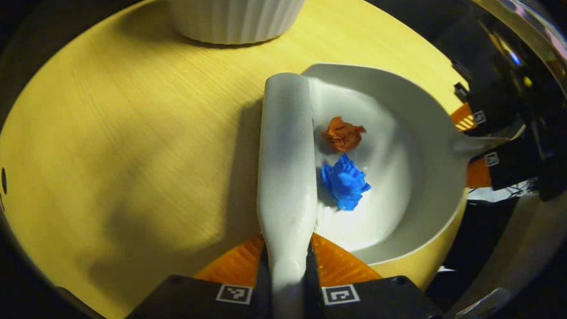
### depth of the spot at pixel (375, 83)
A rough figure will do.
It's 6 in away.

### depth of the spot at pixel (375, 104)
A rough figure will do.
It's 7 in away.

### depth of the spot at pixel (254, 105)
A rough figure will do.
It's 6 in away.

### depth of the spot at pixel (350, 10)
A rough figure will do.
It's 9 in away.

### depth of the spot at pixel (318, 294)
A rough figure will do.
It's 3 in away.

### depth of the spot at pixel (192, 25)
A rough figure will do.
It's 5 in away.

